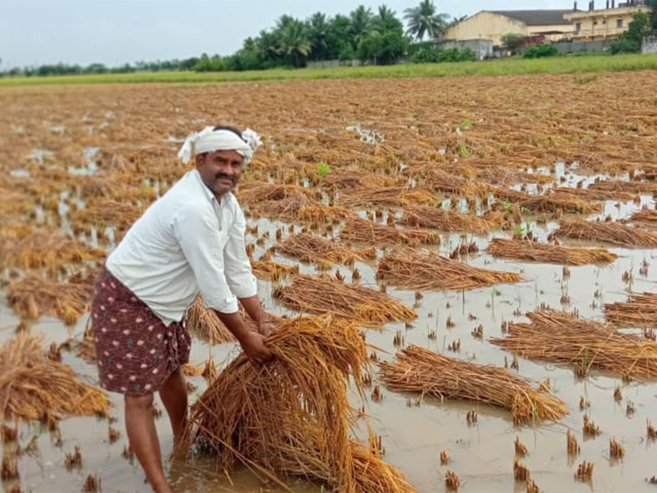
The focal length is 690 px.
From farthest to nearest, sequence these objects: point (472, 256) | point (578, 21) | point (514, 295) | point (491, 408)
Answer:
point (578, 21) > point (472, 256) > point (514, 295) > point (491, 408)

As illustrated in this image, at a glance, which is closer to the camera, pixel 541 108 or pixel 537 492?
pixel 537 492

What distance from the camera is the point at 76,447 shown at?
3197 millimetres

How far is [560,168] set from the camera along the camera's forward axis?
1018cm

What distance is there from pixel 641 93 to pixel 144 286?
66.5 ft

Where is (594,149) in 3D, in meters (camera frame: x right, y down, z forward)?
(4.31, -1.57, 11.15)

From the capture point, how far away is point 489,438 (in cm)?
333

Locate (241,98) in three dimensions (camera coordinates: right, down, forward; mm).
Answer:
(-3317, -5604, 26125)

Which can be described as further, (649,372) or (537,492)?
(649,372)

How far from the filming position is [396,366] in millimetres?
3990

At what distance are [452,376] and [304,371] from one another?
1248 mm

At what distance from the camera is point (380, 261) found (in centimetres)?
585

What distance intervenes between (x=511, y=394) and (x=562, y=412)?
265 millimetres

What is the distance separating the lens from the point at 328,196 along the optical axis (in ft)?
28.6

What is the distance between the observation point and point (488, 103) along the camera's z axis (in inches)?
781

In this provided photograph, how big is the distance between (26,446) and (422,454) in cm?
189

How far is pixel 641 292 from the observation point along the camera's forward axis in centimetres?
512

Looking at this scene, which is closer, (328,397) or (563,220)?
(328,397)

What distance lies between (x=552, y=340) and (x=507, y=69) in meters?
33.6

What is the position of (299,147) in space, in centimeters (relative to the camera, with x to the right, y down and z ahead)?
(-55, -189, 1312)

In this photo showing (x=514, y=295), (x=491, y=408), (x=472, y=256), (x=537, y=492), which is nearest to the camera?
(x=537, y=492)

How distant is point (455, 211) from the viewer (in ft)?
24.5

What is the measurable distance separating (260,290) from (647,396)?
2885 millimetres
